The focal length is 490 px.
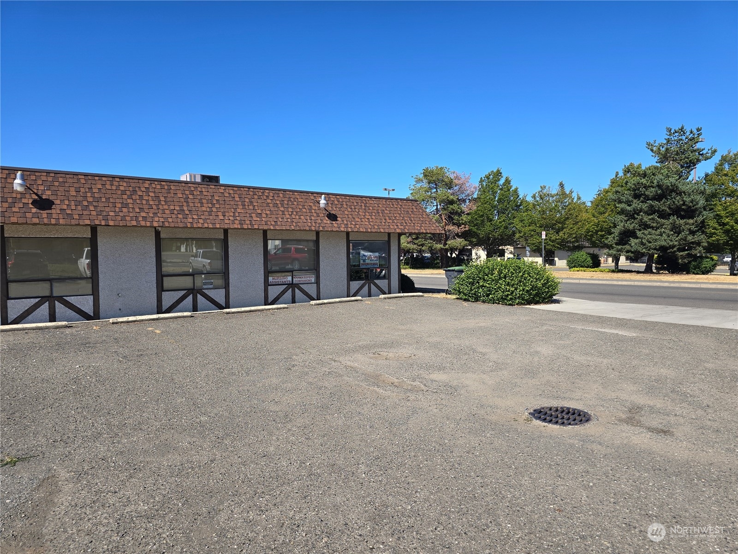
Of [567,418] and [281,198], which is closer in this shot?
[567,418]

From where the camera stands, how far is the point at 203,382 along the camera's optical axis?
674cm

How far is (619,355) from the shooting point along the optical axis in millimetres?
8125

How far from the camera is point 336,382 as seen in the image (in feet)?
22.0

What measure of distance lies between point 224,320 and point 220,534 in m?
9.70

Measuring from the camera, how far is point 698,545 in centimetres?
294

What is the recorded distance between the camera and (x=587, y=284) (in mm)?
26141

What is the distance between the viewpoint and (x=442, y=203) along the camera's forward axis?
1816 inches

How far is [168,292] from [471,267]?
31.2 feet

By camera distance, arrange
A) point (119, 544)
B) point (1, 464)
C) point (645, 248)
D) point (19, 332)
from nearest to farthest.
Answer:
1. point (119, 544)
2. point (1, 464)
3. point (19, 332)
4. point (645, 248)

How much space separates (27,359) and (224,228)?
20.5ft

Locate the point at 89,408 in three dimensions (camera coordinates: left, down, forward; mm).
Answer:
(3232, 1516, 5613)

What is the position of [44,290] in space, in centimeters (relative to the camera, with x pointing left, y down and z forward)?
(785, 32, 1174)

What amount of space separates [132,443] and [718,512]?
188 inches

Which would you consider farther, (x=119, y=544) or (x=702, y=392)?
(x=702, y=392)

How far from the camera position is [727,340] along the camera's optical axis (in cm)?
930

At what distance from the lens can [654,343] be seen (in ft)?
29.6

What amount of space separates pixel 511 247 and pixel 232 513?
177 feet

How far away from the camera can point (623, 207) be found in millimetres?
32562

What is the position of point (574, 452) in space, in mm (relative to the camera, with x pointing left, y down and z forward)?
(-1831, 1561, 4320)

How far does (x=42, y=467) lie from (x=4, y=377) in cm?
380

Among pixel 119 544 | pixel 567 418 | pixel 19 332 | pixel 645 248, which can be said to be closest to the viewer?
pixel 119 544

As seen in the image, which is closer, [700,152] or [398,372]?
[398,372]
